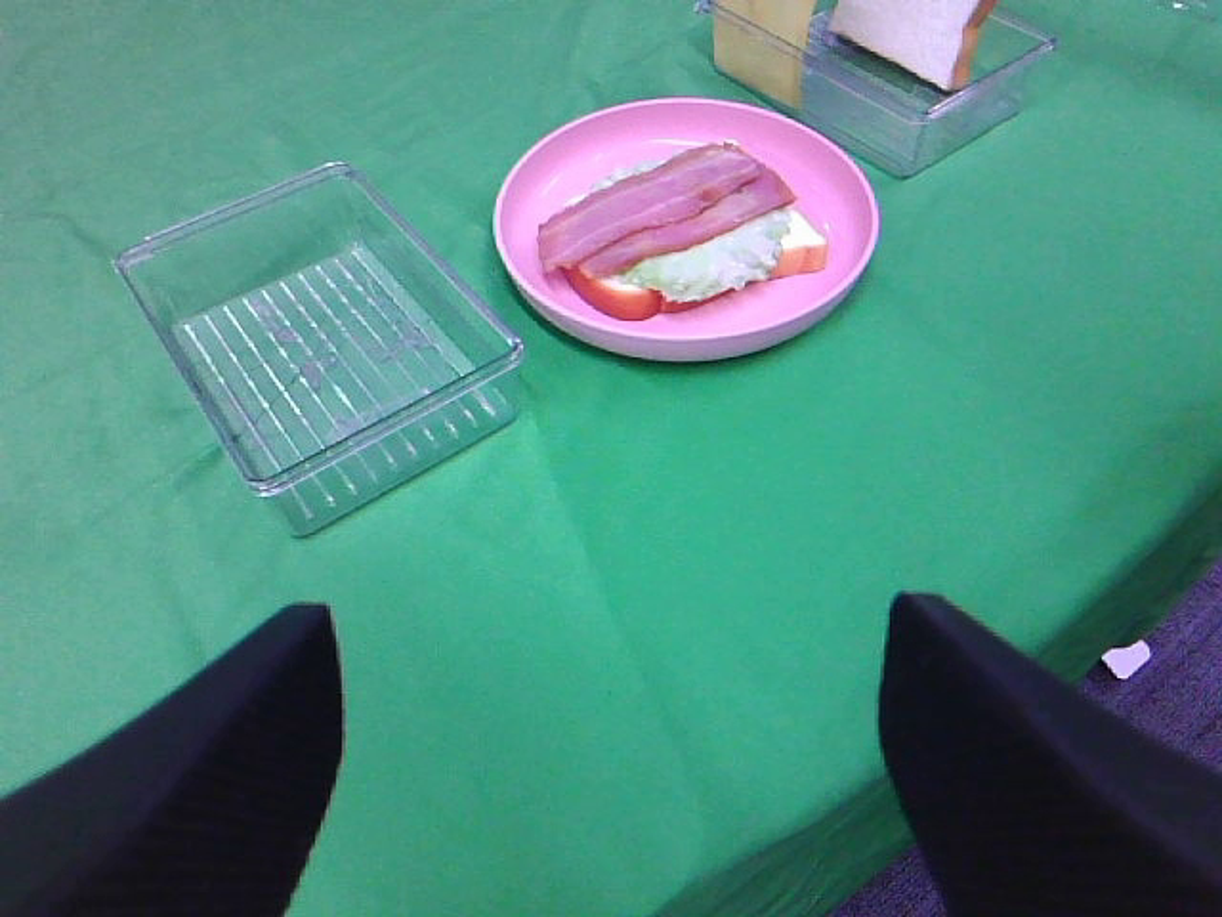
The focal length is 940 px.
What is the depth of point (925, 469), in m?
0.440
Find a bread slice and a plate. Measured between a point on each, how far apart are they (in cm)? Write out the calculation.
Bread slice: pixel (804, 247), depth: about 51.1 cm
Plate: pixel (749, 319), depth: about 50.0 cm
Difference across the image: about 5.1 cm
Depth difference = 51.1 - 50.0 = 1.1 cm
Distance = sqrt(difference across the image^2 + depth difference^2) = sqrt(5.1^2 + 1.1^2) = 5.2 cm
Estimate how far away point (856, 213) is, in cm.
52.8
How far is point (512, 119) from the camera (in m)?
0.639
